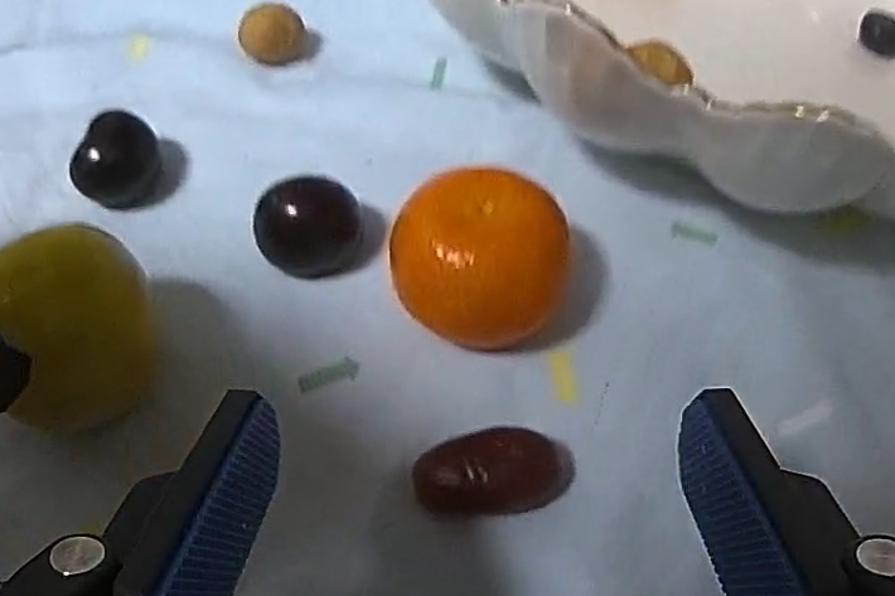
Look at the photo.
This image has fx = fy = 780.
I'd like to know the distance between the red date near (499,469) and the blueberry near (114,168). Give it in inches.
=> about 5 in
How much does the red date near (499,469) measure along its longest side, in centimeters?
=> about 3 cm
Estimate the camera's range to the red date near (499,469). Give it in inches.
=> about 6 in
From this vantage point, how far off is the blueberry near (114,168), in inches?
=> about 8 in
